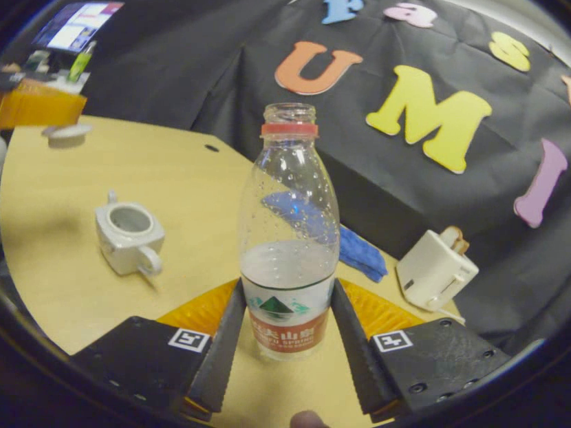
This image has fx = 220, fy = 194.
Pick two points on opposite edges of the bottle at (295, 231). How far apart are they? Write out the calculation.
Actual span ≈ 5.5 cm
Edges: (239, 231), (338, 231)
Span in the image = 338 − 239 = 99 px
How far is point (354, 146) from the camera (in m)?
0.691
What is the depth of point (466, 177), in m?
0.516
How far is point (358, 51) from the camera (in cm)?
74.8
